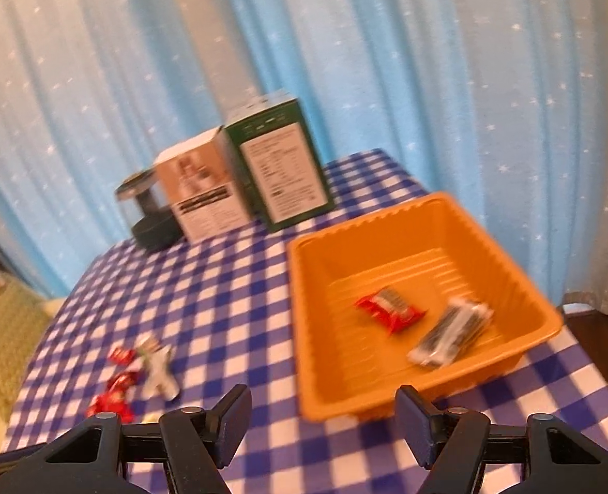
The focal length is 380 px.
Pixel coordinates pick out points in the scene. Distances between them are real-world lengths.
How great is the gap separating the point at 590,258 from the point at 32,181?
192.9cm

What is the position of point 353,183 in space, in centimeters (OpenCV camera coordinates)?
(9.4, -12.3, 73.8)

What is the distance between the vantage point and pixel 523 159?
0.823 meters

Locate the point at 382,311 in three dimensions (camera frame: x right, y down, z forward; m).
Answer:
(0.080, 0.065, 0.385)

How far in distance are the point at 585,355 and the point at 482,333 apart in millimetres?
108

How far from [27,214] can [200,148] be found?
1023 millimetres

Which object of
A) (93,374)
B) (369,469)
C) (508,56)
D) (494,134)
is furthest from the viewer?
(494,134)

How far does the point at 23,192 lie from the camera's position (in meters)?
1.164

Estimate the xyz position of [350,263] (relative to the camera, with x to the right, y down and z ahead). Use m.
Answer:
(0.059, 0.021, 0.492)

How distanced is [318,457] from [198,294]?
357mm

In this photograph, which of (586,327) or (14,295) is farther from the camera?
(14,295)

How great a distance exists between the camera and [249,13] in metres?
0.788

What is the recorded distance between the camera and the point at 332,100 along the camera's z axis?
0.838 meters

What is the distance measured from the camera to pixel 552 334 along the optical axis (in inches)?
9.50

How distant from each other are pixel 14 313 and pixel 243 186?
1.097 meters

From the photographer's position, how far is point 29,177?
3.748ft

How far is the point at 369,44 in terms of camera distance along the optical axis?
76.5 cm

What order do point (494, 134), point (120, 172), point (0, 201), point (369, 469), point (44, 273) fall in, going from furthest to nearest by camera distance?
point (44, 273)
point (0, 201)
point (120, 172)
point (494, 134)
point (369, 469)

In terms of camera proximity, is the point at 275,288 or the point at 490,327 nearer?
the point at 490,327

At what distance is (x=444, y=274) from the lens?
1.441ft

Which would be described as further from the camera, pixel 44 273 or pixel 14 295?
pixel 44 273

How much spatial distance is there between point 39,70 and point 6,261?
0.883 m

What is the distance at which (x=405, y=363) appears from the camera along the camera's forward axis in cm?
35.2
